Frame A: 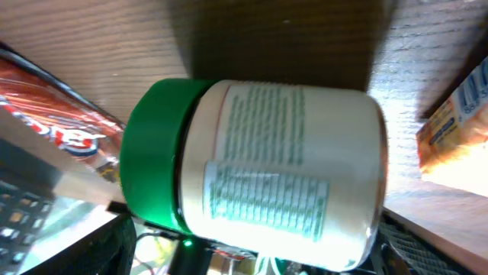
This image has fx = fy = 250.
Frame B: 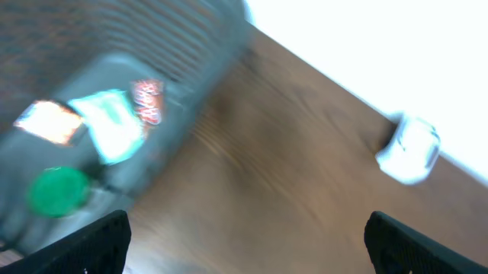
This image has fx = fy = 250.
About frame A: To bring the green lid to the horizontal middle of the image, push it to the right.
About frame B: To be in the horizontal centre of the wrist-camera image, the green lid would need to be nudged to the right.
